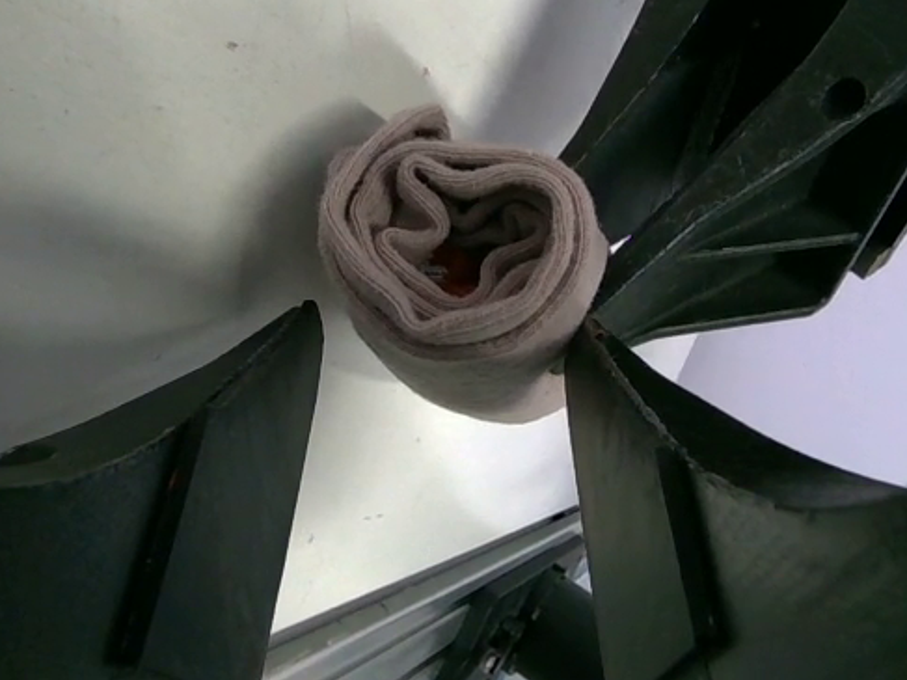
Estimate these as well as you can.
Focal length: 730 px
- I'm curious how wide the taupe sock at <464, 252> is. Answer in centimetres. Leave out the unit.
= 4.9
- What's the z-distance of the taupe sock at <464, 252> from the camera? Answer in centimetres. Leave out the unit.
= 13.6
